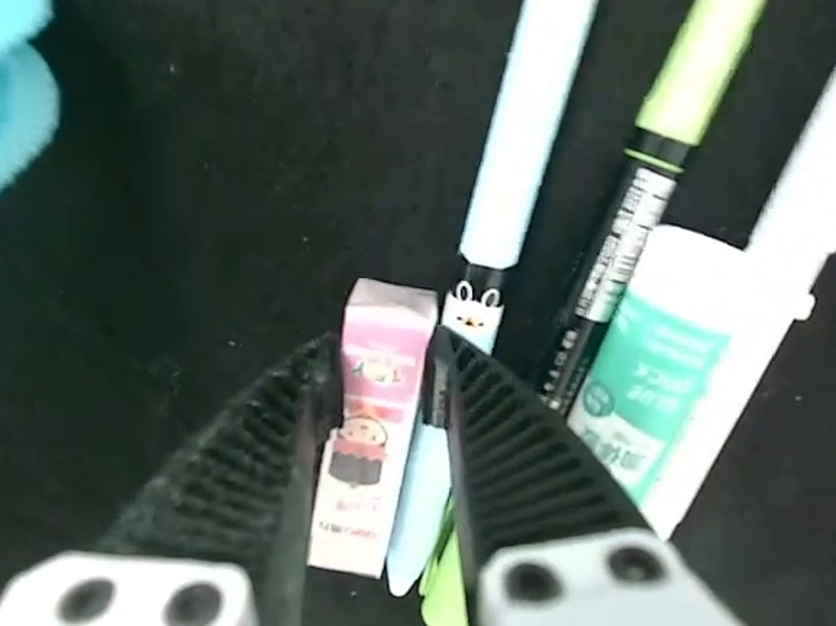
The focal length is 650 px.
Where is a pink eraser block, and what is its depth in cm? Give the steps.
Position in the image: (371, 423)
Edge pixels: (341, 572), (395, 285)
Size in pixels = √((395 - 341)² + (572 - 285)²) = 292 px
Real size ≈ 6.5 cm
Distance = focal length · real size / size in pixels = 650 · 6.5 / 292 = 14.5 cm
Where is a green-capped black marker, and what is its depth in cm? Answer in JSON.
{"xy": [658, 178], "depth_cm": 11.9}
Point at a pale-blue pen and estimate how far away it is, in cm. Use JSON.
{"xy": [531, 119], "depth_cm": 11.6}
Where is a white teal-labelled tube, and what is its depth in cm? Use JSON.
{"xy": [655, 367], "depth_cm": 12.0}
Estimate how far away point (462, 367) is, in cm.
11.9
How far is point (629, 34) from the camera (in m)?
0.114
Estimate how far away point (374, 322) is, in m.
0.127
